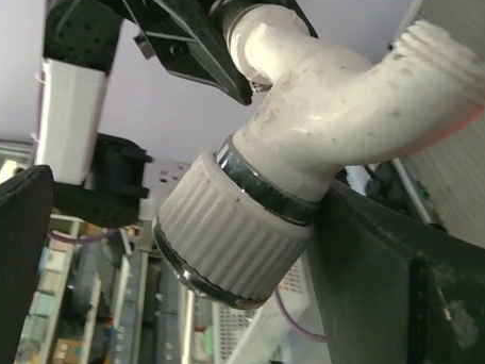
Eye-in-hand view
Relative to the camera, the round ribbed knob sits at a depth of 106 millimeters.
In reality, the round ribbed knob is 34 millimeters wide.
